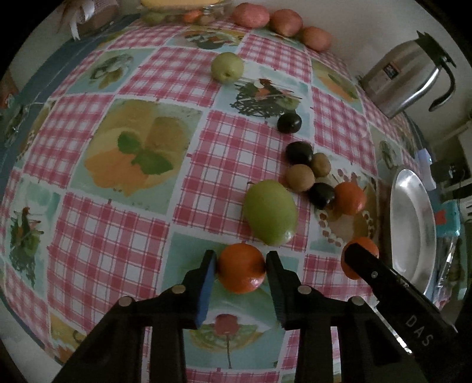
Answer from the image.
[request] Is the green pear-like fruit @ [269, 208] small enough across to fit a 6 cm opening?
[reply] yes
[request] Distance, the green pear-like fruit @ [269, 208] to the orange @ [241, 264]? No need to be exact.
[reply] 4 cm
